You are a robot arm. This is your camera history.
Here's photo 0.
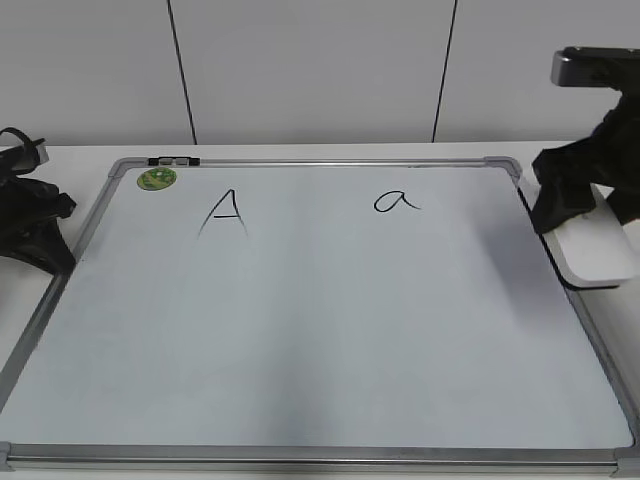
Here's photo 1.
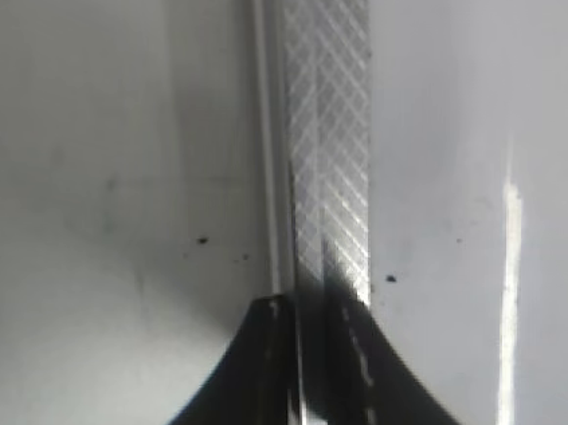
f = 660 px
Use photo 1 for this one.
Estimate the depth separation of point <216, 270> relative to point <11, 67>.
0.9 in.
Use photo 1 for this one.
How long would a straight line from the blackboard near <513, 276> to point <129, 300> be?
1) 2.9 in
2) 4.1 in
1
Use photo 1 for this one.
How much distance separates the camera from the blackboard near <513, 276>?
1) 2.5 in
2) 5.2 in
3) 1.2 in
2
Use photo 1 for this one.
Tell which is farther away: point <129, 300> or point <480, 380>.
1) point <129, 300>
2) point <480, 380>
2
